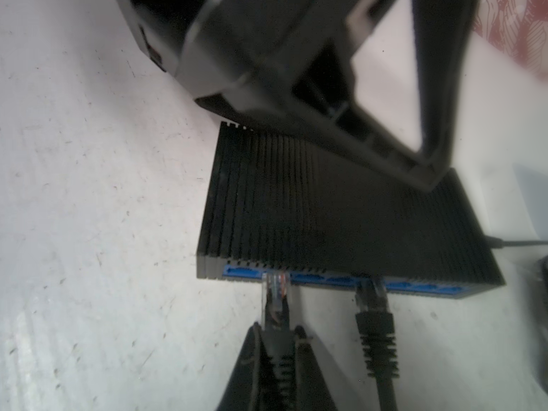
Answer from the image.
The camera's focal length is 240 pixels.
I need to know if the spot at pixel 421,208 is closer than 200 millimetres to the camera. yes
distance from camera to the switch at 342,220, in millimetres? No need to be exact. about 110 millimetres
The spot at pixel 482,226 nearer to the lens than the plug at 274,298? no
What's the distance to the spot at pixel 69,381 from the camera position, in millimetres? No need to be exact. about 83 millimetres
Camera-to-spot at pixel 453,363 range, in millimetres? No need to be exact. about 115 millimetres
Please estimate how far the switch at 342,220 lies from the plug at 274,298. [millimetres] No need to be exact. about 45 millimetres
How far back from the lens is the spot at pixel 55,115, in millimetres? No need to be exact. about 131 millimetres
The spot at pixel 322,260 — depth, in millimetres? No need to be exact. about 99 millimetres
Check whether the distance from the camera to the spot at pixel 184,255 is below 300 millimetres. yes
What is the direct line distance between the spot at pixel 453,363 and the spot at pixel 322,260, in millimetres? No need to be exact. about 84 millimetres
